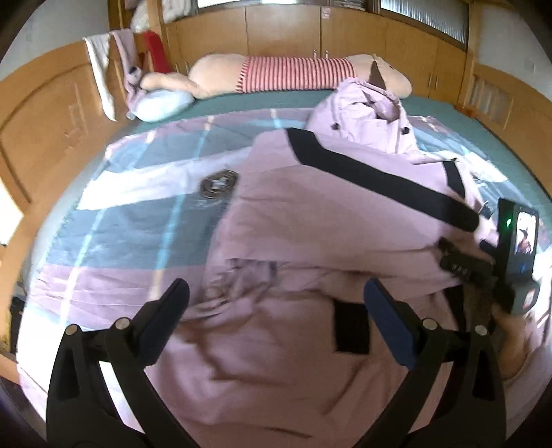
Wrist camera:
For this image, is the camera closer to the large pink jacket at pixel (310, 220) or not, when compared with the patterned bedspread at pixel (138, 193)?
yes
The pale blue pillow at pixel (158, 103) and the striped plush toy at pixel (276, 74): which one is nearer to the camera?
the pale blue pillow
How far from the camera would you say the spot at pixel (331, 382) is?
5.5 in
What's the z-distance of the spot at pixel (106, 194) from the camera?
15.8 in
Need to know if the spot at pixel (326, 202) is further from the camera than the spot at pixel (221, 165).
no
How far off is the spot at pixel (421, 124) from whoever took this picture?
23.1 in
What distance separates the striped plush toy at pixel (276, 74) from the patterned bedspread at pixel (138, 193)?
31.0 in
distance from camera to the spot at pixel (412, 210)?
9.4 in
